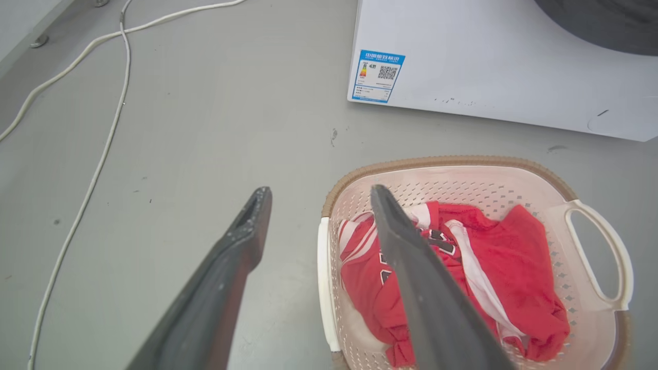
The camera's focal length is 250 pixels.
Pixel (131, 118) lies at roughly 52 cm from the camera.
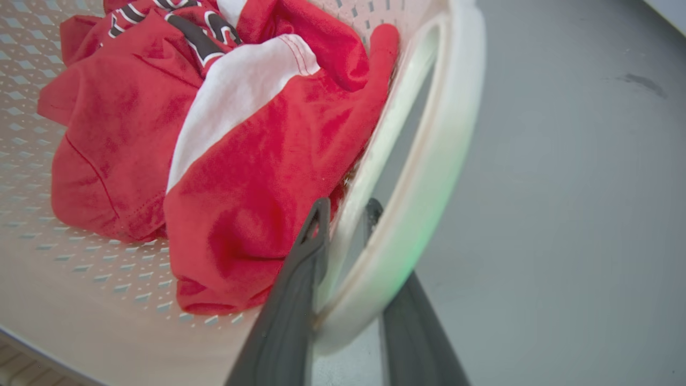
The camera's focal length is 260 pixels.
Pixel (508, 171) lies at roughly 23 cm from the camera.
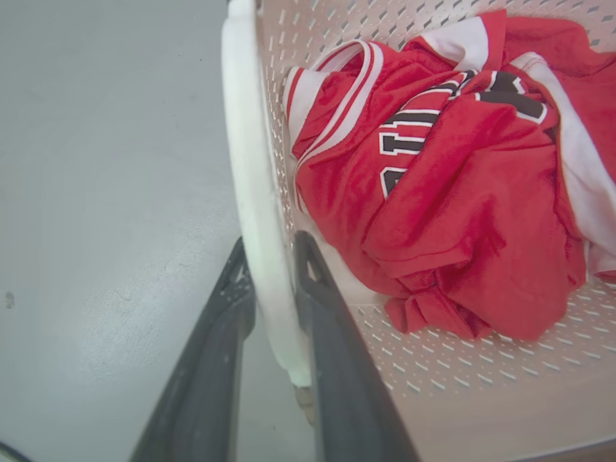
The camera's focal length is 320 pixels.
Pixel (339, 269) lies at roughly 24 cm from the camera.
